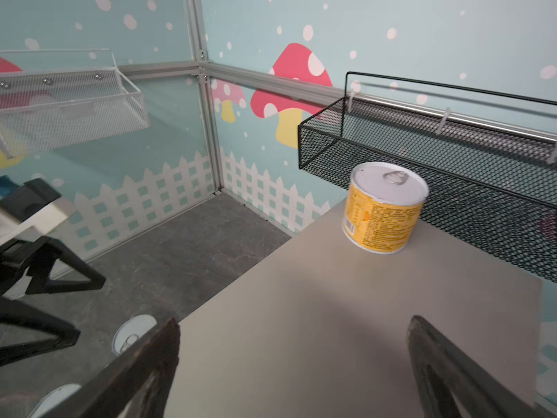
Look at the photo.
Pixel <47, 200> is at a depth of 0.24 meters.
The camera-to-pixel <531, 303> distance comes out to 0.20 meters.
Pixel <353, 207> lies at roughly 0.24 meters from the camera.
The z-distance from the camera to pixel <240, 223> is 0.81 meters.
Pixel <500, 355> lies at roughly 0.17 meters from the camera.
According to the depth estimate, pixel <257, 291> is 0.21 meters from the camera.
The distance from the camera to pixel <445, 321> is 0.19 meters.
